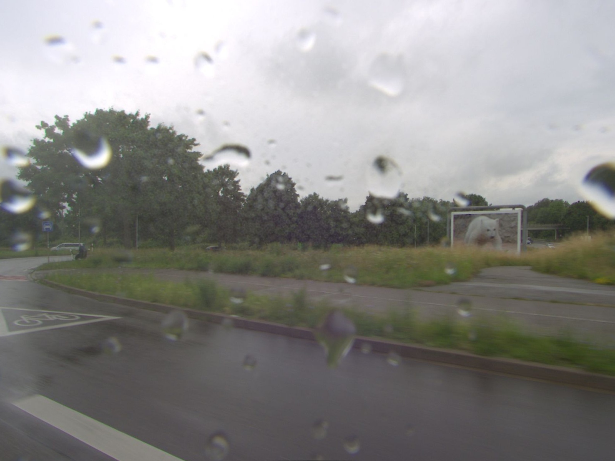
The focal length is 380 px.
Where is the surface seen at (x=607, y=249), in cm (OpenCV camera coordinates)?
(1084, 65, 1349)

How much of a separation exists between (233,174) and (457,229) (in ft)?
100.0

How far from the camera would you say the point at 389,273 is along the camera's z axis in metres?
12.8

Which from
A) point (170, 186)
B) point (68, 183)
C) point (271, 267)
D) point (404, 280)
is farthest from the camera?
point (170, 186)

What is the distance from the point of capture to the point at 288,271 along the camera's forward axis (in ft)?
44.6

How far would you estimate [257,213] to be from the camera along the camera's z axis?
57.8 metres

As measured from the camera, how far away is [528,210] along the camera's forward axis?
128ft

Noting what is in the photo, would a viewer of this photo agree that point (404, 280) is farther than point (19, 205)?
No

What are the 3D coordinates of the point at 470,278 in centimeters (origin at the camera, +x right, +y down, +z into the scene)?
(541, 154, 1242)

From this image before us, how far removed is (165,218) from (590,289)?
36195mm

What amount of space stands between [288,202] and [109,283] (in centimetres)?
4868

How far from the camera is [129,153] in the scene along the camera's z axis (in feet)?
91.7

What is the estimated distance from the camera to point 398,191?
6998cm

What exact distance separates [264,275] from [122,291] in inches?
193

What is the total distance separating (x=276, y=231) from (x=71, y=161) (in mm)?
32045

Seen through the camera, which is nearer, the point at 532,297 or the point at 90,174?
the point at 532,297

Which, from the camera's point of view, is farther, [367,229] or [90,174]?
[367,229]

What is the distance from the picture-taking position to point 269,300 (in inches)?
269

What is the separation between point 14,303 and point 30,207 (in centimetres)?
7171

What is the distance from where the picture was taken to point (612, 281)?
10.9m

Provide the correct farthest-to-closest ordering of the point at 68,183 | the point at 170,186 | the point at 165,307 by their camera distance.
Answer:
the point at 170,186 → the point at 68,183 → the point at 165,307

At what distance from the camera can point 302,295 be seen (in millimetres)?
7150

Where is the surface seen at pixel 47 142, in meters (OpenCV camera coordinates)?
(-19.12, -6.20, 28.09)
